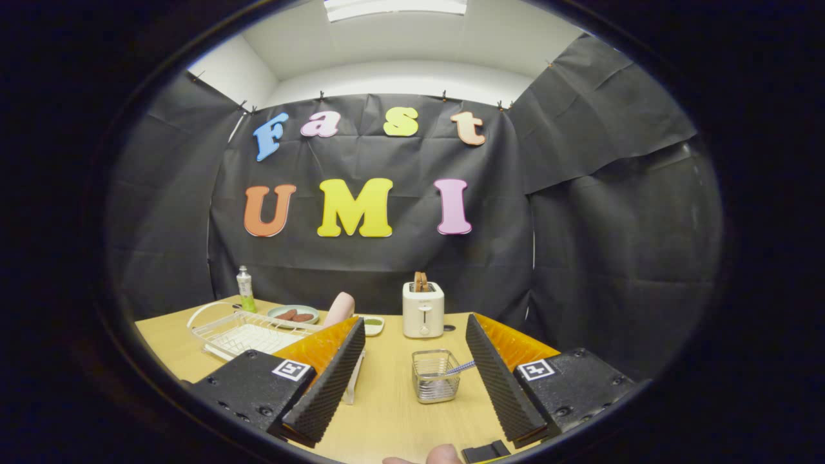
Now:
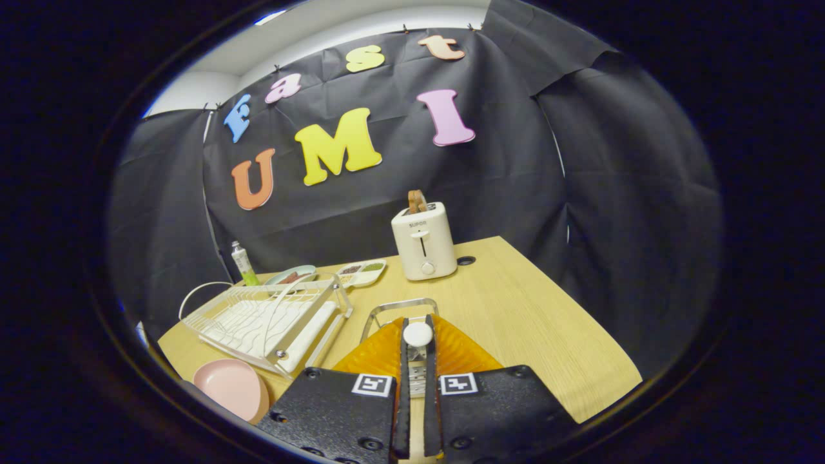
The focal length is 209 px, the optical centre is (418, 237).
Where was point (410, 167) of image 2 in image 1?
[413, 246]
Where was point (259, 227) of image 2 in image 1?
[260, 255]
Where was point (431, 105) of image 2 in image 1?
[443, 193]
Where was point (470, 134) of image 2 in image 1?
[468, 227]
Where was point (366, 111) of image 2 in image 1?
[390, 183]
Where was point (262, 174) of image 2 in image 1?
[277, 208]
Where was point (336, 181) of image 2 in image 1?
[346, 240]
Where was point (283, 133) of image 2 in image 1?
[309, 174]
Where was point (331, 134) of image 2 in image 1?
[354, 195]
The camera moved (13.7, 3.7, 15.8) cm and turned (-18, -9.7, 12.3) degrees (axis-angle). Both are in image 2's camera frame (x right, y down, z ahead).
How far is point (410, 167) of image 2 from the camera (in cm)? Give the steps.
Match in image 1: (413, 246)
Lens distortion: too large to triangulate
Depth by eye ≈ 71.6 cm
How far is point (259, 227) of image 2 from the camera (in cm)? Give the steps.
Match in image 1: (260, 255)
Lens distortion: too large to triangulate
Depth by eye ≈ 78.3 cm
